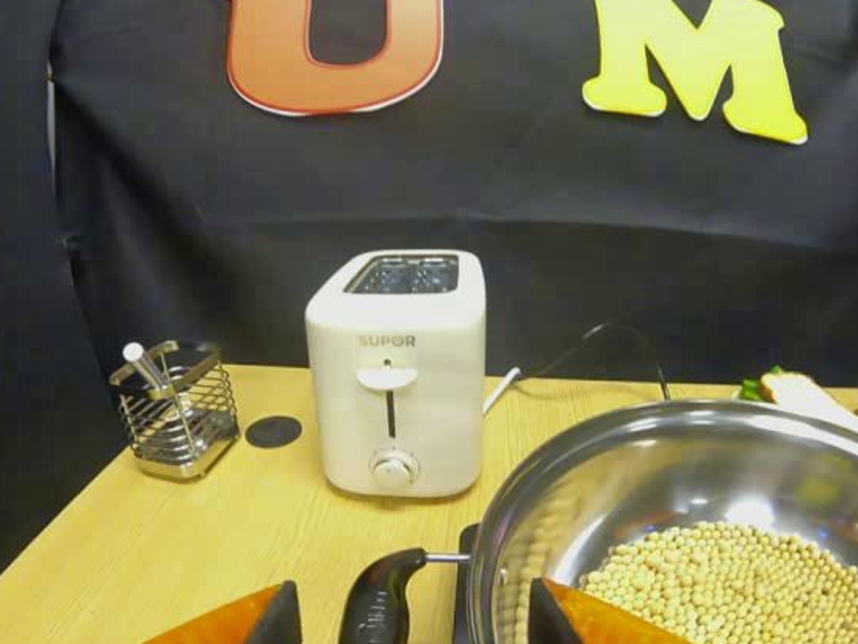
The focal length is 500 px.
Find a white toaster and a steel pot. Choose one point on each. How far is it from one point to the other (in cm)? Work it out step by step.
White toaster: at (400, 307), depth ≈ 29.7 cm
Steel pot: at (663, 464), depth ≈ 24.9 cm
Difference across the image ≈ 17.8 cm
Depth difference = 29.7 − 24.9 = 4.8 cm
Distance = √(difference across the image² + depth difference²) = √(17.8² + 4.8²) = 18.4 cm
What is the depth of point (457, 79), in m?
0.493
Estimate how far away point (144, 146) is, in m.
0.497
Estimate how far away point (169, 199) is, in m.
0.531
